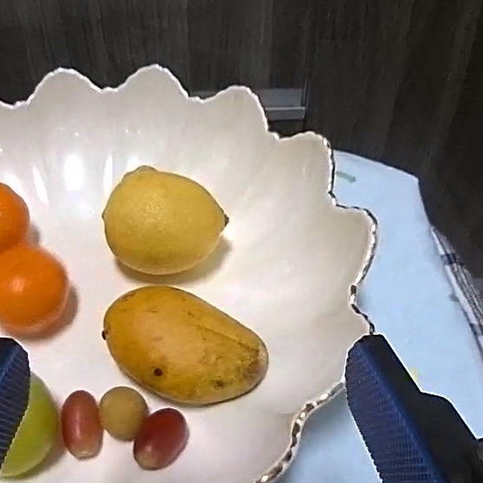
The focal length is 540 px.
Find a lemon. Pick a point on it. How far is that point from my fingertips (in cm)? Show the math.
Where the fingertips would meet: pixel (190, 348), depth ≈ 12.9 cm
Lemon: pixel (166, 223), depth ≈ 26.6 cm
Forward = object depth − fingertip depth = 26.6 − 12.9 = 13.7 cm
Right of the fingertips ≈ -1.1 cm
Down from the fingertips ≈ -2.5 cm
Distance = √(forward² + right² + down²) = √(13.7² + (-1.1)² + (-2.5)²) = 14.0 cm
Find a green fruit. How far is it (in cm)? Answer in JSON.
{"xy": [35, 436], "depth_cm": 19.7}
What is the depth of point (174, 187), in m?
0.272
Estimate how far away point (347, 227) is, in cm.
24.2
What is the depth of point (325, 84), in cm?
53.0
